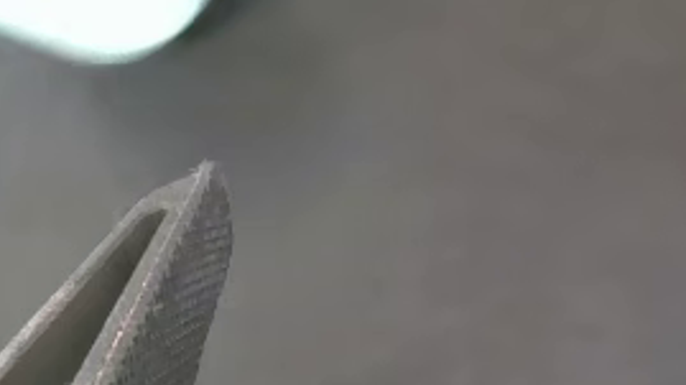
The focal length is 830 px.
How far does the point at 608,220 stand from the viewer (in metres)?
0.264

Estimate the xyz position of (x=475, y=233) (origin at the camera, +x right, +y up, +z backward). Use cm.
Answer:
(4.5, -1.4, -27.3)

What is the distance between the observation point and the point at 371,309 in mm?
279

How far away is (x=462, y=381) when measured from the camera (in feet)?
0.891

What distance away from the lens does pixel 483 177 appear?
0.274 m

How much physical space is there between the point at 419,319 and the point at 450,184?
1.83 inches

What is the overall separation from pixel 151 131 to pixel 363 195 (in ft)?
0.250

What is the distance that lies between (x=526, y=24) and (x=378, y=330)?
11.3 cm

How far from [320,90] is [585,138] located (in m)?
0.090

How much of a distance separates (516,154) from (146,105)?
12.7 cm

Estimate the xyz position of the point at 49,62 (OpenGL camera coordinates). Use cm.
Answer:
(-9.9, 4.4, -30.7)

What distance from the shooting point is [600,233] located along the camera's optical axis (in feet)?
0.868

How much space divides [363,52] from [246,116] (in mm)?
45

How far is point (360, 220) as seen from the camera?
282 mm

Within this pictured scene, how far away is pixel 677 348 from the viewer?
25.7cm

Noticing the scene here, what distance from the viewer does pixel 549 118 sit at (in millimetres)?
270

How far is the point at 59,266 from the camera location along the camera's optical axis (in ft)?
0.993

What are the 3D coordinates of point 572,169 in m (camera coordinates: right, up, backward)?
(0.076, 0.008, -0.268)
